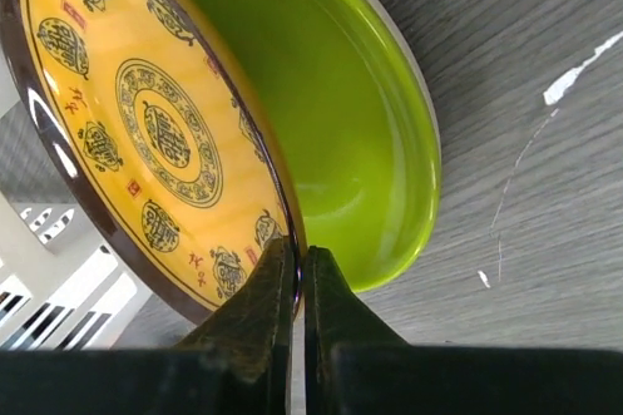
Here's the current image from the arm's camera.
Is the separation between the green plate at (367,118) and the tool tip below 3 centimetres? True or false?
false

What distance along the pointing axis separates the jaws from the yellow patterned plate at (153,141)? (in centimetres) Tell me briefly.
5.9 centimetres forward.

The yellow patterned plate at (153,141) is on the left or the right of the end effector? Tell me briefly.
Left, no doubt.

